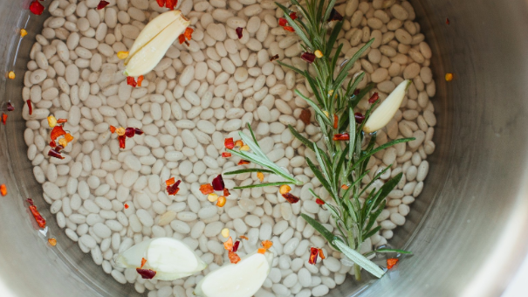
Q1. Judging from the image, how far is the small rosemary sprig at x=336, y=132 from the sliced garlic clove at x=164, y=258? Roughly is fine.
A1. Measured point to point, the small rosemary sprig at x=336, y=132 and the sliced garlic clove at x=164, y=258 are 3 inches apart.

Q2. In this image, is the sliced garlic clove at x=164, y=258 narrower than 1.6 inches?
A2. yes

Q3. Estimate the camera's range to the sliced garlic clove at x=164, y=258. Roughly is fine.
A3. The range from the camera to the sliced garlic clove at x=164, y=258 is 10 inches.

